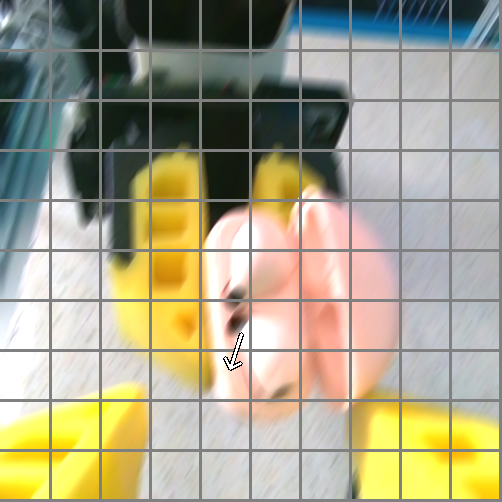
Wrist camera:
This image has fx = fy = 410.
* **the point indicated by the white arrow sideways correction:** left 0.3 cm
